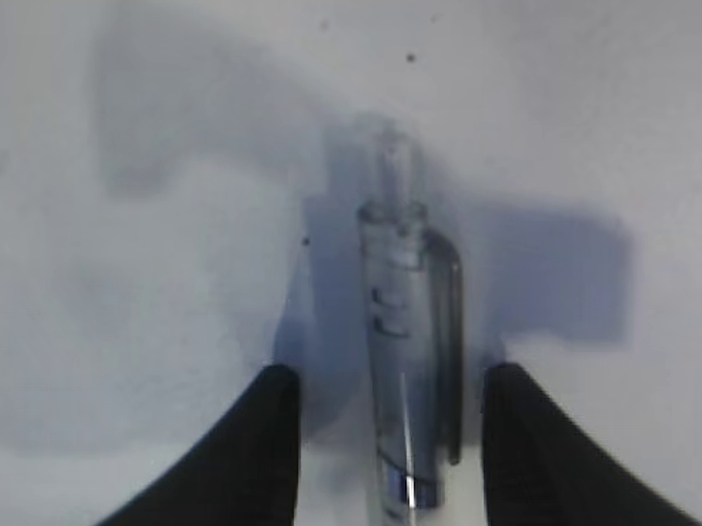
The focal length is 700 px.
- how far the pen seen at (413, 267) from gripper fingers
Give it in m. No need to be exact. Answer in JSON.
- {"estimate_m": 0.03}
